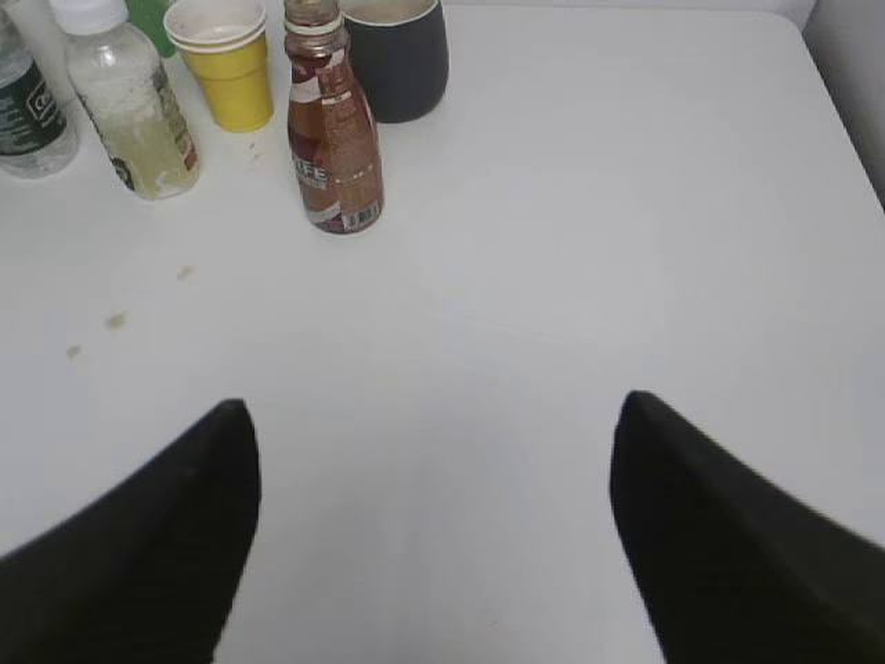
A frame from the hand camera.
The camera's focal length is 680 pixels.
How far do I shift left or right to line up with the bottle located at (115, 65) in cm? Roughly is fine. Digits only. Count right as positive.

-19

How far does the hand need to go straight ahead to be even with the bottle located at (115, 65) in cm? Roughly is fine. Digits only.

34

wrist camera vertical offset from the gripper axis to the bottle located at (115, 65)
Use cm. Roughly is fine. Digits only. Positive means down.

-4

